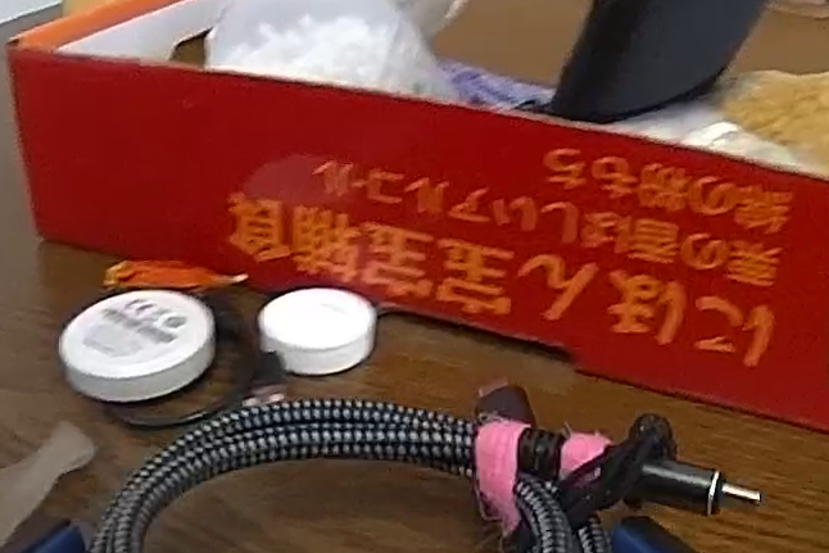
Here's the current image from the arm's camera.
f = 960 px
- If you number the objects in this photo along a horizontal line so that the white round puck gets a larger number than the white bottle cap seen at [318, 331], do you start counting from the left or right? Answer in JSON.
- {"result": "right"}
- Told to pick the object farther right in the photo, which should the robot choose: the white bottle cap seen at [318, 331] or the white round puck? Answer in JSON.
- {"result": "the white bottle cap"}
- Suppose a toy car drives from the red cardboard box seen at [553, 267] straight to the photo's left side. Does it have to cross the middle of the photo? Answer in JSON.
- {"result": "yes"}
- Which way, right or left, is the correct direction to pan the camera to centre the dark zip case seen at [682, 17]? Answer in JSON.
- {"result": "right"}
